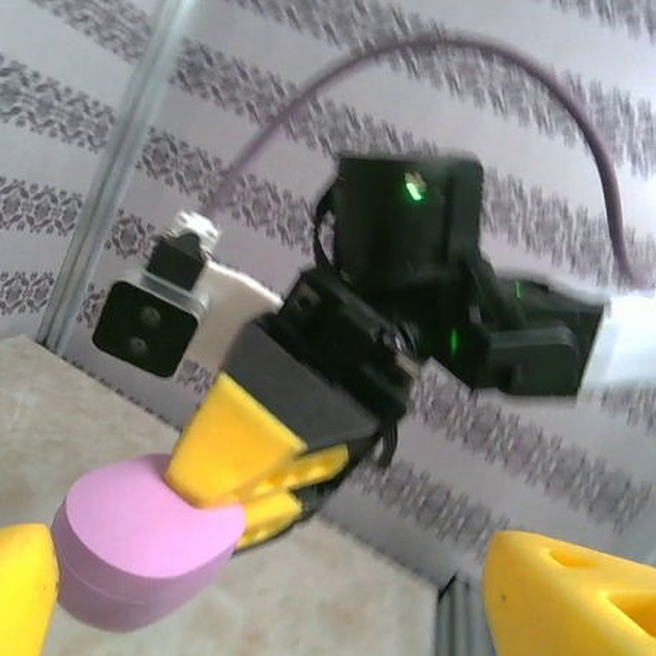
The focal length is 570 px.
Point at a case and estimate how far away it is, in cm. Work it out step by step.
Pixel: (142, 555)
Opposite edges: (66, 499), (199, 590)
Apparent size = √((199 − 66)² + (590 − 499)²) = 161 px
Actual size ≈ 4.1 cm
Depth = focal length × actual size / apparent size = 570 × 4.1 / 161 = 14.5 cm
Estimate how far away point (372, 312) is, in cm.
21.8
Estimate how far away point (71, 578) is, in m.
0.134
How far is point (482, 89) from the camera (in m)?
0.721
